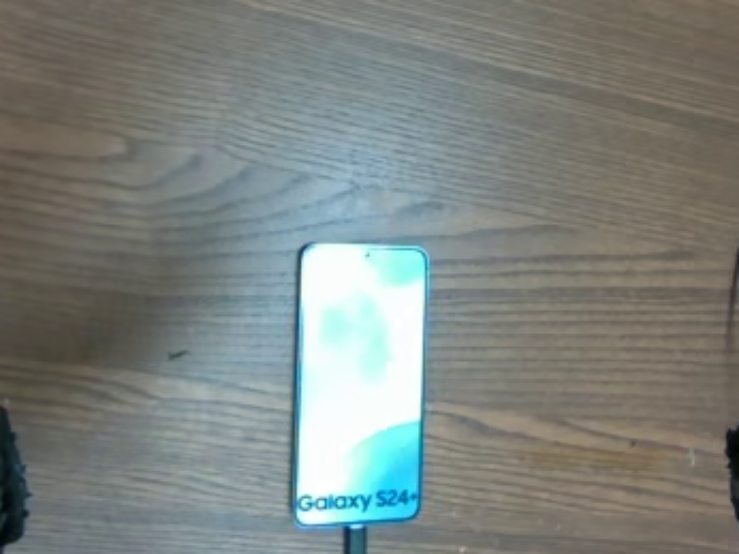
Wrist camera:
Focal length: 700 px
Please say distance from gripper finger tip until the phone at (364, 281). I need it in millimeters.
approximately 301 millimeters

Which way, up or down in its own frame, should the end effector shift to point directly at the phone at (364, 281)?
down

